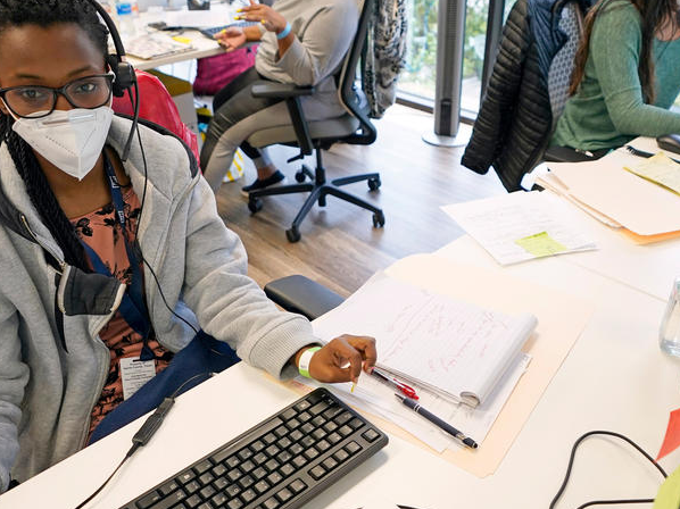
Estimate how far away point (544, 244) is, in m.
1.113
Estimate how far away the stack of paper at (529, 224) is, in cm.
117.0
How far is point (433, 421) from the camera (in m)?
0.754
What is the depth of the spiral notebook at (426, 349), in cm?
87.9
